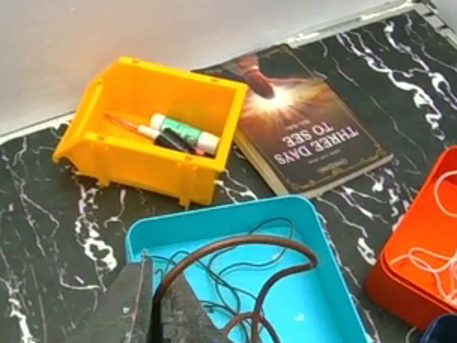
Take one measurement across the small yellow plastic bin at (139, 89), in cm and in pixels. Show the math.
Real size ≈ 13.3 cm
Edge pixels: (134, 186), (165, 66)
Size in pixels = √((165 - 134)² + (186 - 66)²) = 124 px
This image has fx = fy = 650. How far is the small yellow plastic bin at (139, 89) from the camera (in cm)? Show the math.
Depth = focal length × real size / size in pixels = 650 × 13.3 / 124 = 69.7 cm
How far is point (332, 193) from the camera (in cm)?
70.1
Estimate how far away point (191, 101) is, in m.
0.709
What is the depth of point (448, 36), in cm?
85.4
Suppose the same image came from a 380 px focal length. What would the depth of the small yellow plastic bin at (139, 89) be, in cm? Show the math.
Depth = focal length × real size / size in pixels = 380 × 13.3 / 124 = 40.8 cm
